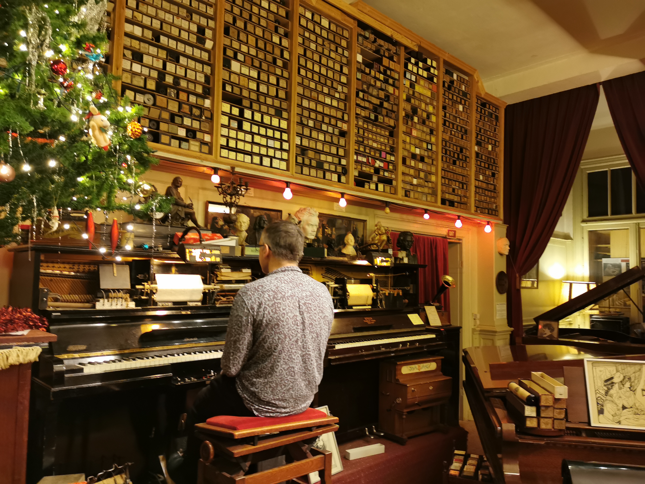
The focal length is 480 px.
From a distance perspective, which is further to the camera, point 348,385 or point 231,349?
point 348,385

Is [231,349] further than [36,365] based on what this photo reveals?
No

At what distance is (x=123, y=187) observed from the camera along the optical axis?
2652mm

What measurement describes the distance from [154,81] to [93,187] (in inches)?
55.3

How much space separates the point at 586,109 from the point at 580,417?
5.70 metres

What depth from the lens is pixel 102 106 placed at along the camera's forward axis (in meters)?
2.50

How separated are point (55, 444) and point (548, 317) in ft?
13.8

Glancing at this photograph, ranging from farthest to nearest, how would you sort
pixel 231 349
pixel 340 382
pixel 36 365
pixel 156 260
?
1. pixel 340 382
2. pixel 156 260
3. pixel 36 365
4. pixel 231 349

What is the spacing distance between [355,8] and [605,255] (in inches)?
277

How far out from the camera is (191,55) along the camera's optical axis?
373 cm

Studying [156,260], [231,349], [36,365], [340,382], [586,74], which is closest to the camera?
[231,349]

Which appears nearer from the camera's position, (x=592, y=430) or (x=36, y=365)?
(x=592, y=430)

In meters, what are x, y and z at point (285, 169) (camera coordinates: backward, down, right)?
(-4.30, -0.65, -0.34)

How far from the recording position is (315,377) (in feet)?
7.19

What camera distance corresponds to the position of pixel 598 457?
208cm

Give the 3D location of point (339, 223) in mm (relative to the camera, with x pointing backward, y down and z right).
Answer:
(-5207, -202, 182)

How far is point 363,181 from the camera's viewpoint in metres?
5.06

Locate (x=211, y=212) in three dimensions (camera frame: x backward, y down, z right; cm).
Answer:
(-413, -26, -96)

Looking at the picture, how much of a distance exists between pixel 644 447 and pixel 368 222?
382 centimetres

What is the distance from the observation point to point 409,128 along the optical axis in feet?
18.4

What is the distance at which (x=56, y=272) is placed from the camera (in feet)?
9.59

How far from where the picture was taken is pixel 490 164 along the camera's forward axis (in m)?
6.93

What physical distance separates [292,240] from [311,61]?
9.59ft
